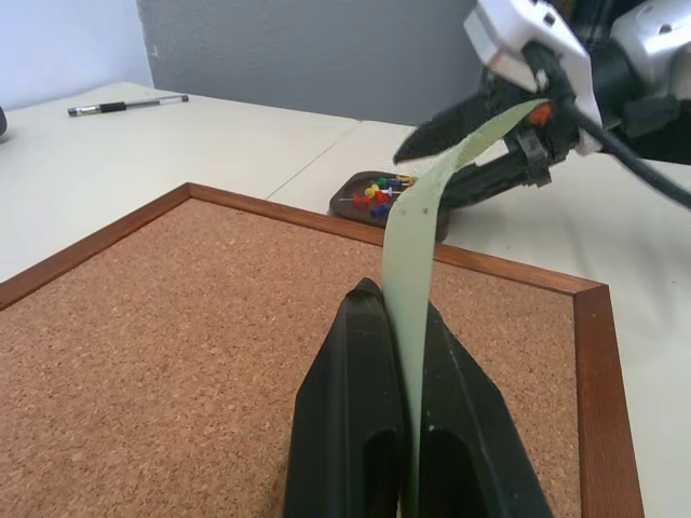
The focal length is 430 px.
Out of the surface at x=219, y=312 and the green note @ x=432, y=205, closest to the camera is the green note @ x=432, y=205.
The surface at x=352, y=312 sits 0.08 metres from the camera.
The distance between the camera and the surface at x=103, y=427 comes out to 0.15 metres.
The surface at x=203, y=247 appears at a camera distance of 0.25 metres.
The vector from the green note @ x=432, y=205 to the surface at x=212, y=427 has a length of 0.12 metres.
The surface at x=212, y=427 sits 0.15 metres from the camera.
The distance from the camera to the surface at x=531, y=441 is 0.16 metres.
